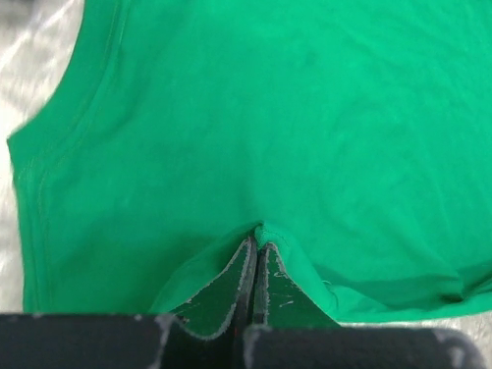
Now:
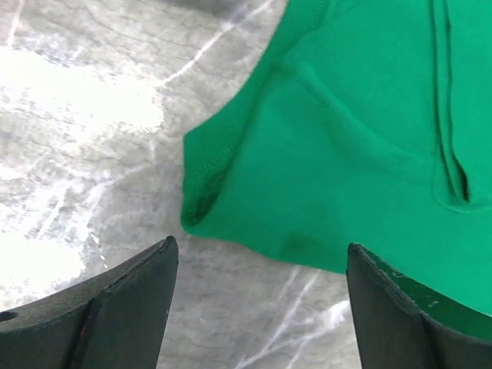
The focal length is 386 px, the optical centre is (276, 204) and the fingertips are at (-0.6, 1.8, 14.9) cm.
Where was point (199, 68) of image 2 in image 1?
[7, 73]
